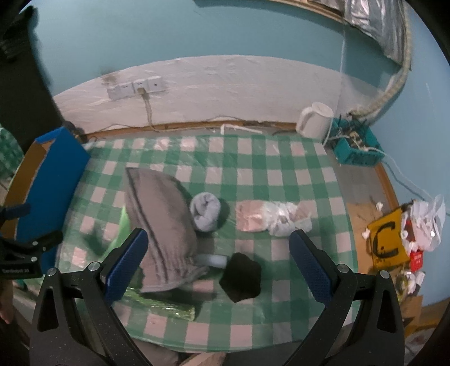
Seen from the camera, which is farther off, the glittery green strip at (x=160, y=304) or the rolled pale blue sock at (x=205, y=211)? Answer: The rolled pale blue sock.
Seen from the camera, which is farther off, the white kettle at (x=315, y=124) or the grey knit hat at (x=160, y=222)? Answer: The white kettle.
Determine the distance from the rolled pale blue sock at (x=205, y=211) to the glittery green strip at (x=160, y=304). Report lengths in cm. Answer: ~15.1cm.
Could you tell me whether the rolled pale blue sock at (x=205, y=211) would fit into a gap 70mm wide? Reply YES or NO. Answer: YES.
